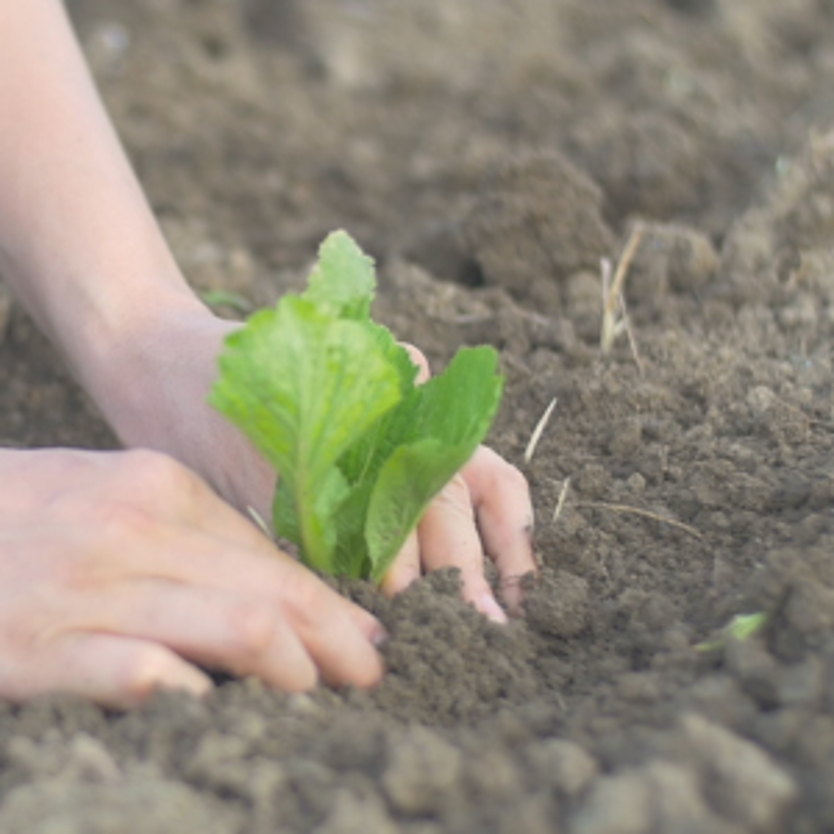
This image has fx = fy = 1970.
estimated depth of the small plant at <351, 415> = 52.7 cm
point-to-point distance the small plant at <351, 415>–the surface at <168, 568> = 6.4 cm
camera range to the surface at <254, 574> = 53.1 cm
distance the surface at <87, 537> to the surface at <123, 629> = 2.6 cm
